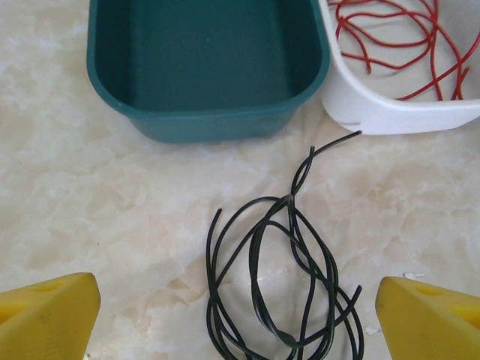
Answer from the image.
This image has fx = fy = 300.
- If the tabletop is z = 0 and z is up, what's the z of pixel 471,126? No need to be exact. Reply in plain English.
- Its height is 0 in.
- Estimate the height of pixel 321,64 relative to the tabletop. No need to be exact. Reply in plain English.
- Its height is 3 in.
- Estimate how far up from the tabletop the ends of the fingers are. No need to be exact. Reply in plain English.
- The tips are 5 in up.
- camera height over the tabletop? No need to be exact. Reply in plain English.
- The camera is at 9 in.
